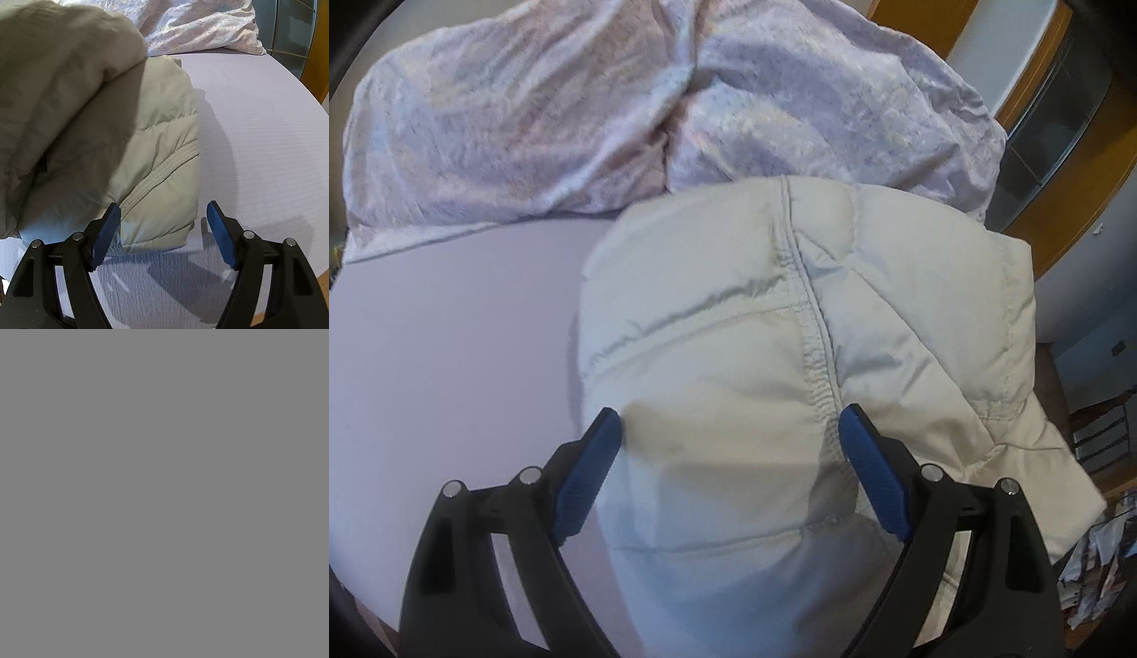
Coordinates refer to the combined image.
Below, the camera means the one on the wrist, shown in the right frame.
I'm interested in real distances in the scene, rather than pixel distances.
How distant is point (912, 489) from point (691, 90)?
38.6 cm

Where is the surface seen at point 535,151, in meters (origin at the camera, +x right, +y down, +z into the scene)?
(-0.208, -0.189, 0.240)

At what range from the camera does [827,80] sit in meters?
0.246

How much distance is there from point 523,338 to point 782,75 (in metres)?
0.367

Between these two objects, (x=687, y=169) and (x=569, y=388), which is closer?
(x=569, y=388)

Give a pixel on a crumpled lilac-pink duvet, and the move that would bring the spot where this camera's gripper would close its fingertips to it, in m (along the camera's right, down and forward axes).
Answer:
(632, 112), offset (-0.105, -0.267, 0.129)

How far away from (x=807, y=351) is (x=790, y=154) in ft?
0.903

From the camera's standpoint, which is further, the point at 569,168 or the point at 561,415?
the point at 569,168

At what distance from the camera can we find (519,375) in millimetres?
192

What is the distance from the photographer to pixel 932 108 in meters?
0.271

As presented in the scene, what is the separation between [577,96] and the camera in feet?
0.742

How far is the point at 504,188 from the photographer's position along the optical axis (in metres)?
0.255

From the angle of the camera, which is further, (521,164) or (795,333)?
(521,164)

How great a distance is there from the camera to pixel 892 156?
0.300 meters

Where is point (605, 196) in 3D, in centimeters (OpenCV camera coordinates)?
(-13.8, -14.8, 30.1)

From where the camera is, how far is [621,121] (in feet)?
0.855

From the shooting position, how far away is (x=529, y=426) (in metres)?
0.172

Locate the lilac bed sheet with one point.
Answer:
(456, 354)

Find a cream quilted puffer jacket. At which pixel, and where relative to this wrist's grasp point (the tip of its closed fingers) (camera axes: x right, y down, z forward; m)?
[783,330], offset (0.022, -0.035, 0.000)

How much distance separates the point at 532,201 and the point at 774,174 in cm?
28.2
